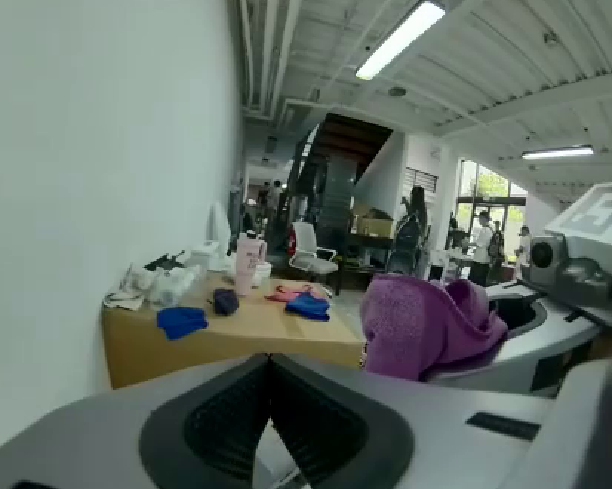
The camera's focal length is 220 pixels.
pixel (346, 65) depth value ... 224 centimeters
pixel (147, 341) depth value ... 49 centimeters
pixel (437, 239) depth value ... 351 centimeters
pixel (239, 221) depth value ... 325 centimeters
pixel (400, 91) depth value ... 212 centimeters
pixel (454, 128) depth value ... 304 centimeters
